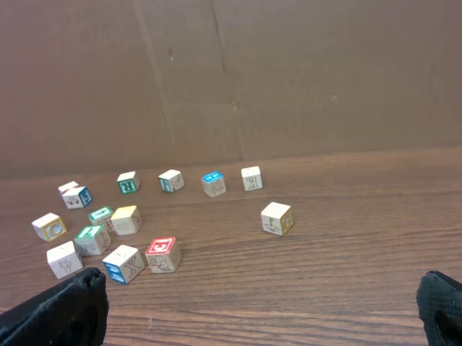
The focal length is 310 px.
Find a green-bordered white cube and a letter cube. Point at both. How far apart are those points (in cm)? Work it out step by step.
Green-bordered white cube: at (91, 240), depth ~ 41.8 cm
Letter cube: at (123, 262), depth ~ 36.0 cm
Difference in the image plane ~ 7.1 cm
Depth difference = 41.8 - 36.0 = 5.8 cm
Total distance = sqrt(difference in the image plane**2 + depth difference**2) = sqrt(7.1**2 + 5.8**2) = 9.2 cm
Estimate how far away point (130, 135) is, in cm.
67.1
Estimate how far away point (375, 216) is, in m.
0.41
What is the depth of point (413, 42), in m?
0.51
